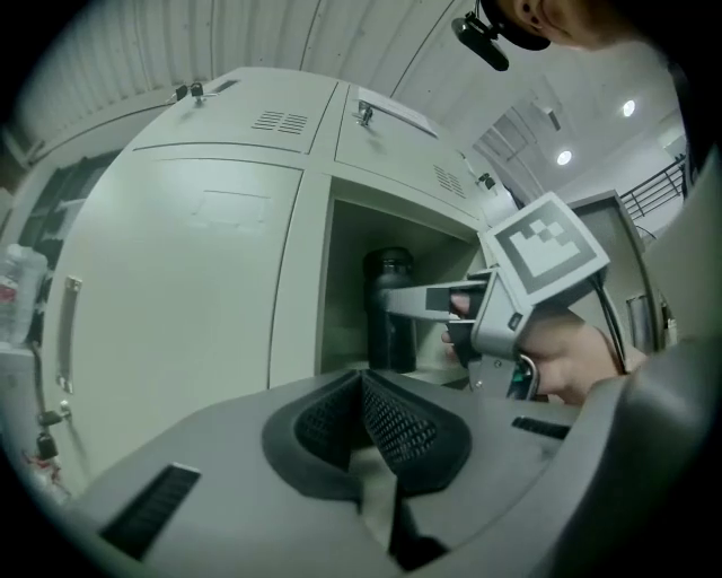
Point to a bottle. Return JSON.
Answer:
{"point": [389, 311]}
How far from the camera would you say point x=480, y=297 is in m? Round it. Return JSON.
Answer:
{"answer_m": 0.12}
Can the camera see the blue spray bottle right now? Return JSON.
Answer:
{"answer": false}
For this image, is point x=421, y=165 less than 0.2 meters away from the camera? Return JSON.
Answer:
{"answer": false}
